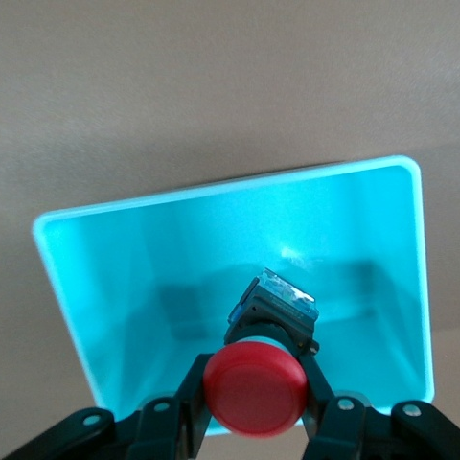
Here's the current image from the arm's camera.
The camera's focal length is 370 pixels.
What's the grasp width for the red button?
I'd put it at 3.7 cm.
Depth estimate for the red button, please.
About 13.1 cm.
